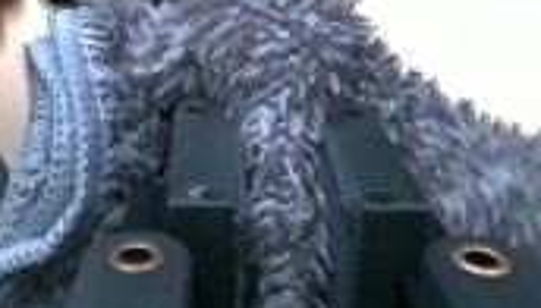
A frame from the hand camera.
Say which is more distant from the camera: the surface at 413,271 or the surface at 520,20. The surface at 520,20
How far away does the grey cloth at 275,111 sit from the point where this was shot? 8.9 cm
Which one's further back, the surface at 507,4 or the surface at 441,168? The surface at 507,4
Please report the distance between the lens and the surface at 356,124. 9.1 cm
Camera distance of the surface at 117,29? 9.6 cm
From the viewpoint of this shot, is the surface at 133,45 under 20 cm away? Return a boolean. True
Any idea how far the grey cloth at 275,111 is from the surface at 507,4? 39.1 cm
